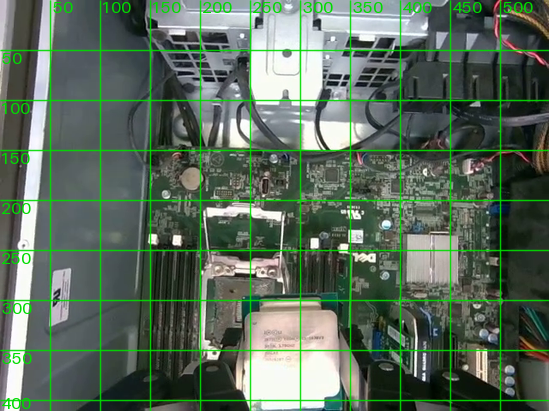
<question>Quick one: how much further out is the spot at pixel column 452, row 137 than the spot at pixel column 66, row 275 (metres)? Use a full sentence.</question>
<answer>The depth of the spot at pixel column 452, row 137 minus the depth of the spot at pixel column 66, row 275 comes out to 0.118 m.</answer>
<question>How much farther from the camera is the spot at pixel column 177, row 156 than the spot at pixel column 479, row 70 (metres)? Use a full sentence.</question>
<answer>How much farther the spot at pixel column 177, row 156 is than the spot at pixel column 479, row 70 from the camera: 0.062 m.</answer>
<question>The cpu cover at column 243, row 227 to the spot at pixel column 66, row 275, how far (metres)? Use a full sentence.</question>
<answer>Taking depth into account, the cpu cover at column 243, row 227 and the spot at pixel column 66, row 275 are 0.143 m apart.</answer>
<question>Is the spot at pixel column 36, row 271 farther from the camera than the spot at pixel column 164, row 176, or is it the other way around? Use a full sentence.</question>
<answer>Out of the spot at pixel column 36, row 271 and the spot at pixel column 164, row 176, the one further from the camera is the spot at pixel column 164, row 176.</answer>
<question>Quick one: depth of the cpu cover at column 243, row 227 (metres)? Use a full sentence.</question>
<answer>The cpu cover at column 243, row 227 is at a depth of 0.300 m.</answer>
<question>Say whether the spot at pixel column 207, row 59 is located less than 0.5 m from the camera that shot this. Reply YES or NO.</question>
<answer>YES</answer>
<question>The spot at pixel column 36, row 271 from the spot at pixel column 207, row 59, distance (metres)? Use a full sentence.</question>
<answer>The segment joining the spot at pixel column 36, row 271 and the spot at pixel column 207, row 59 has a length of 0.198 m.</answer>
